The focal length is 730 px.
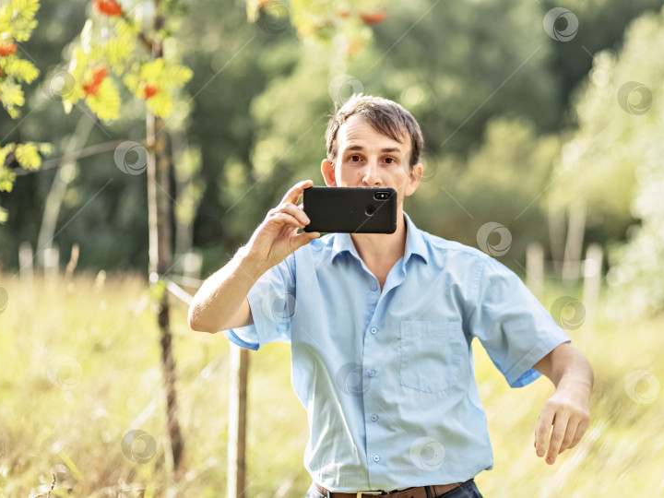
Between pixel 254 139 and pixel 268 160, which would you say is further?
pixel 254 139

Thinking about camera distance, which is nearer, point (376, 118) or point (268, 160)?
point (376, 118)

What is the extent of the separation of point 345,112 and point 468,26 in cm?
2467

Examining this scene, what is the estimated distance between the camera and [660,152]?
10016 mm

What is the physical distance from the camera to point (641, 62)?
21375 mm

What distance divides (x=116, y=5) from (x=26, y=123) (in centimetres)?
1645

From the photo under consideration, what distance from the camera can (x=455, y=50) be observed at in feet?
79.3

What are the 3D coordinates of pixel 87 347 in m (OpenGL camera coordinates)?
(-1.52, -0.61, -4.53)

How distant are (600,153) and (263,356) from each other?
57.4 feet

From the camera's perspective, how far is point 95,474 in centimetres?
326

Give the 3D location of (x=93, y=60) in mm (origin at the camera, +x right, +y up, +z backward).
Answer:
(-957, 757, -2930)

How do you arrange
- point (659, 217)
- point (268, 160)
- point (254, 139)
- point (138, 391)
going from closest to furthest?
point (138, 391) < point (659, 217) < point (268, 160) < point (254, 139)

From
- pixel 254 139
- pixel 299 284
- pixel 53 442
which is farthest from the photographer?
pixel 254 139

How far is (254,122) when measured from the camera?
861 inches

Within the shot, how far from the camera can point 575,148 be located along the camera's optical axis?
784 inches

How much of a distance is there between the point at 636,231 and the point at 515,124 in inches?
435

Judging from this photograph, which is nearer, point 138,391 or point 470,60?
point 138,391

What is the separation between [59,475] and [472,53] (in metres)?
23.9

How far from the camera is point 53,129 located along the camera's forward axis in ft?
58.4

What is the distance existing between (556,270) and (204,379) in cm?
2102

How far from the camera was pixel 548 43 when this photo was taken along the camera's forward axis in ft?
92.0

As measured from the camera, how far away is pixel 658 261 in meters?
10.3

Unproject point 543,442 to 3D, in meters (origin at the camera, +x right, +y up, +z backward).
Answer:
(0.48, -0.43, -1.64)
